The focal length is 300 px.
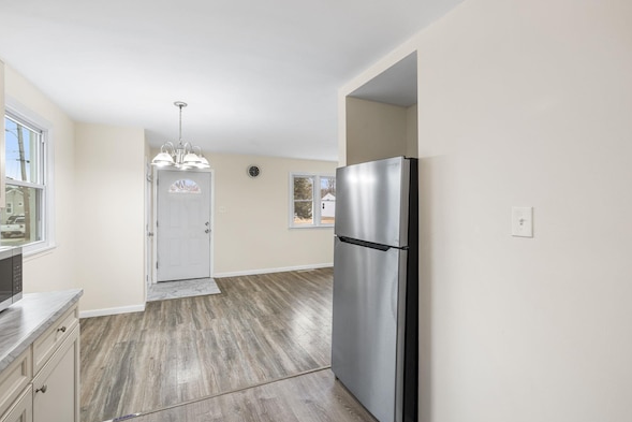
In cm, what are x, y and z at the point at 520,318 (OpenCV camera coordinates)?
(83, 44, 124)

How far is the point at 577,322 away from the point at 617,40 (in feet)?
3.07

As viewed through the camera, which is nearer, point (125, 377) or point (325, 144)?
point (125, 377)

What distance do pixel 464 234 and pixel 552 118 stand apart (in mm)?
591

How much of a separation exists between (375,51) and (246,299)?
3.57 metres

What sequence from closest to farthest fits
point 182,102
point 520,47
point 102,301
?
point 520,47 < point 182,102 < point 102,301

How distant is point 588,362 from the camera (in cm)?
104

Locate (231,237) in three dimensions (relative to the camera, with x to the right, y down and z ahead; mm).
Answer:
(-1596, 503, 5545)

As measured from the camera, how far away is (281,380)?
228 cm

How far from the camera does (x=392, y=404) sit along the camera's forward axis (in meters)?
1.69

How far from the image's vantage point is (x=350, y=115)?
8.07 feet

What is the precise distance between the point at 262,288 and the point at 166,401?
9.31 feet

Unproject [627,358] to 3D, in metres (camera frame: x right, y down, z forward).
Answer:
(0.97, 0.46, 0.96)

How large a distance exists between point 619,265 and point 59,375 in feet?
7.47

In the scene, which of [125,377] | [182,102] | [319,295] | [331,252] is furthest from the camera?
[331,252]

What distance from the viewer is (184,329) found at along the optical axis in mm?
3188

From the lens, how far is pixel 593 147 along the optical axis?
1023mm

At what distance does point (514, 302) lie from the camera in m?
1.26

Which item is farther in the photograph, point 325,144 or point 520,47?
point 325,144

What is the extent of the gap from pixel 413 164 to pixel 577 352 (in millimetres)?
1044

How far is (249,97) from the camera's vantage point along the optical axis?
105 inches

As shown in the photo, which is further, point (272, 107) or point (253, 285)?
point (253, 285)

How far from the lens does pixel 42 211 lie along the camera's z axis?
271cm
